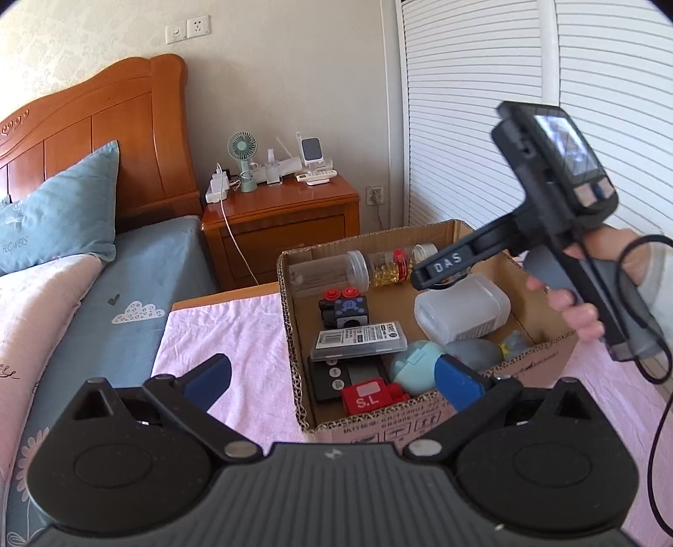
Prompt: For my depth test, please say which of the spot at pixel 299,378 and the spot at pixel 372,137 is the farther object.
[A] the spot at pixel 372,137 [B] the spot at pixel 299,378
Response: A

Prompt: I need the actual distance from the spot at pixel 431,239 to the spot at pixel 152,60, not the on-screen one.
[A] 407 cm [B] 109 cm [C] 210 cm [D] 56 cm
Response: B

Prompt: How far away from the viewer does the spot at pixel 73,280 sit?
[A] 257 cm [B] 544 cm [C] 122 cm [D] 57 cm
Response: D

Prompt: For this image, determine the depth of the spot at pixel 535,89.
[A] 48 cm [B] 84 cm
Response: A

